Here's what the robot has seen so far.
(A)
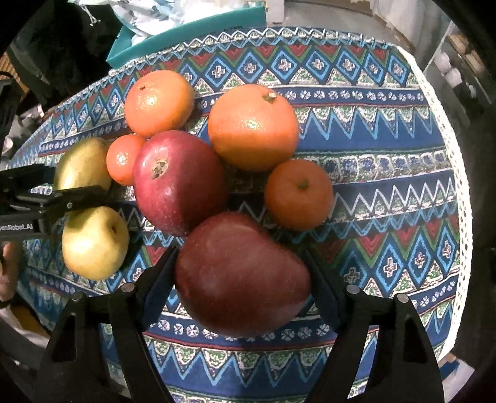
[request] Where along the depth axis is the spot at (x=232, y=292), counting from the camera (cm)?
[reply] ~7.5 centimeters
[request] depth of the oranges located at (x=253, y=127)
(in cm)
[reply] ~10.6 centimeters
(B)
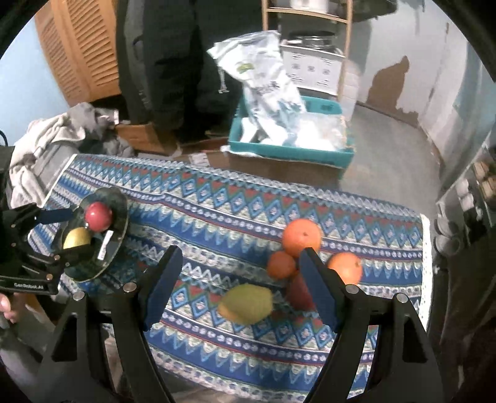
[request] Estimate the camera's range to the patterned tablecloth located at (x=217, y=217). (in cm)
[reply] ~36.5 centimeters
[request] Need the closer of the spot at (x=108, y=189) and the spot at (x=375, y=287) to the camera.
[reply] the spot at (x=375, y=287)
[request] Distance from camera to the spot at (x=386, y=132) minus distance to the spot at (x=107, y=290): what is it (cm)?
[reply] ~72.4 centimeters
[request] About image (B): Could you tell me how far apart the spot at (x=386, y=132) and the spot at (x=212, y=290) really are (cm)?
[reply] ~146.2 centimeters
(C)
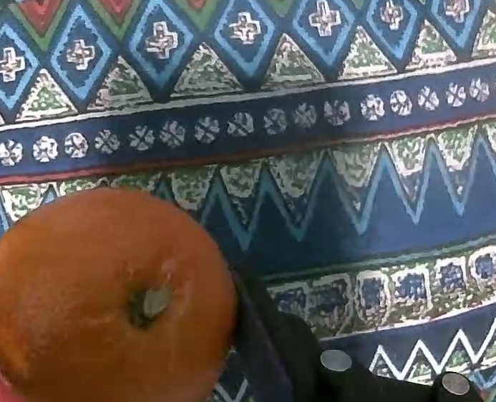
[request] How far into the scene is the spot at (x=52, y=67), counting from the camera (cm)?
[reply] ~17.4 centimeters
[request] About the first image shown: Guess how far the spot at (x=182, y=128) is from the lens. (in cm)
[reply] ~16.8 centimeters
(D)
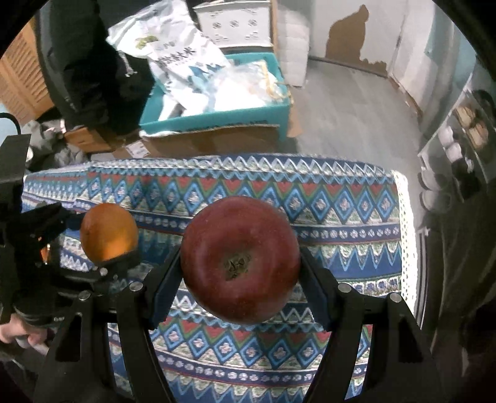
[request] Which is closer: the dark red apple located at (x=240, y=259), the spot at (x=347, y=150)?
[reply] the dark red apple located at (x=240, y=259)
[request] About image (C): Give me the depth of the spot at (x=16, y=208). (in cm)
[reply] ~17.3 centimeters
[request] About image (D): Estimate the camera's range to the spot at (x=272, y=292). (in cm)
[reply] ~8.3 centimeters
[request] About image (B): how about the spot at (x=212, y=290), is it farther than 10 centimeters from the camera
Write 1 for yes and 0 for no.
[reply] 1
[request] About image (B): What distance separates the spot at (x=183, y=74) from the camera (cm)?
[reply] ~48.5 centimeters
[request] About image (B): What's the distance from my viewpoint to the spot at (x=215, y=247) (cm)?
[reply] ~33.6 centimeters
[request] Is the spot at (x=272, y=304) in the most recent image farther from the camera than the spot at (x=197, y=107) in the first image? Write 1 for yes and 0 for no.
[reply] 0
